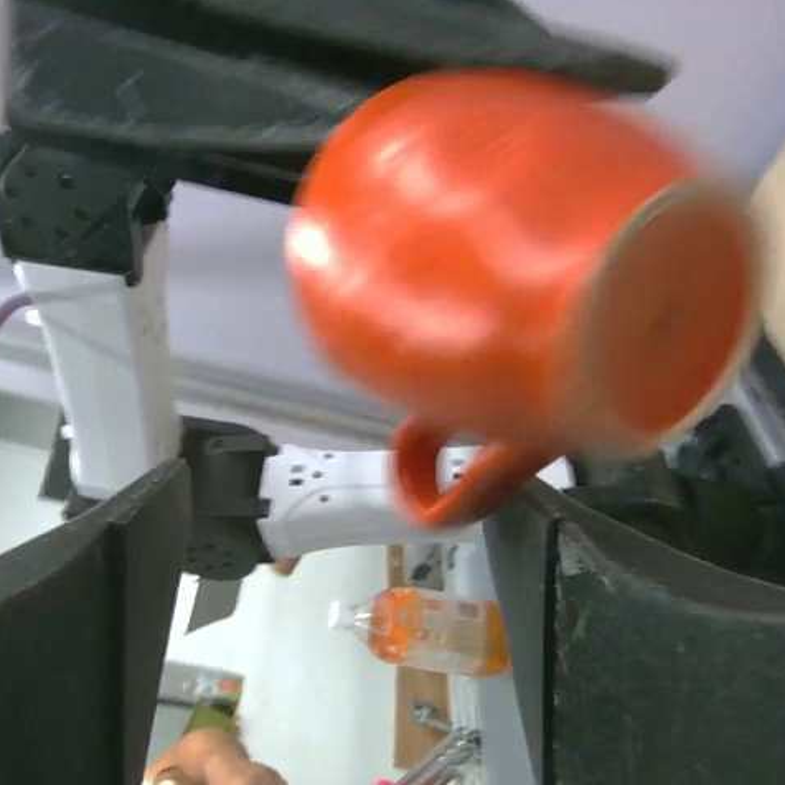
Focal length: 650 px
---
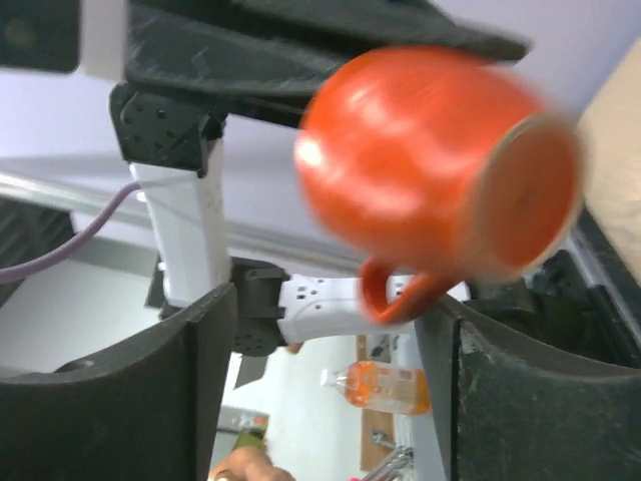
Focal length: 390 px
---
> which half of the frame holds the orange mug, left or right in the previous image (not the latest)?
right
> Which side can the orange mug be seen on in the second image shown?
right
